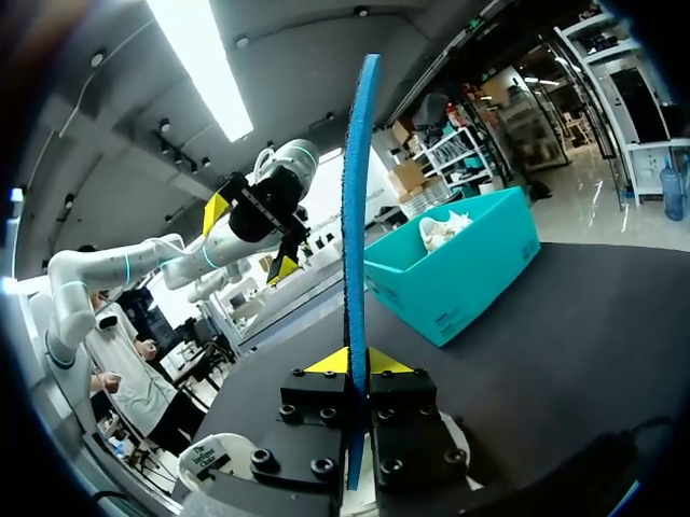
Depth check: is the point at x=387, y=94 in front of the point at x=525, y=249 from the camera's point of view?
1. Yes
2. No
2.
Checking: how far is the point at x=481, y=198 from the point at x=551, y=221?
1. 8.70 m
2. 4.47 m
3. 2.30 m
3.
Please compute the straight-line distance between the point at x=525, y=249 and the point at x=343, y=98.
1. 1.69 m
2. 4.91 m
3. 2.88 m
4. 8.38 m
2.
Give the depth of the point at x=362, y=117 relative to the camera.
1. 0.04 m
2. 0.07 m
2.
Give the depth of the point at x=343, y=98 relative to the camera.
1. 3.78 m
2. 1.88 m
1.
What depth does the camera see the point at x=481, y=198 at?
1. 0.05 m
2. 0.44 m
3. 0.10 m
4. 0.21 m
2.
